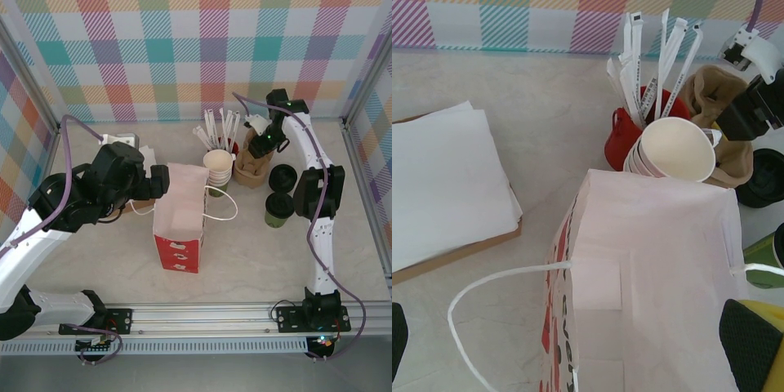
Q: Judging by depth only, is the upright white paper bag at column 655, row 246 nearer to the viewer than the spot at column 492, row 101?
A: yes
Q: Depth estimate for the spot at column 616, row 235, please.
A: Depth: 38.4 centimetres.
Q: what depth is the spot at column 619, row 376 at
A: The camera is 41.7 centimetres from the spot at column 619, row 376.
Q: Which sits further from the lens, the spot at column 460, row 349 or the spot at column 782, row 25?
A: Farther: the spot at column 782, row 25
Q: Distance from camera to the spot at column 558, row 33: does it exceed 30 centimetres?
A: yes
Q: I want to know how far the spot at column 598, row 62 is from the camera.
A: Depth: 65.0 centimetres.
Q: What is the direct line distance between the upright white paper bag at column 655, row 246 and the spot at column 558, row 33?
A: roughly 47.4 centimetres
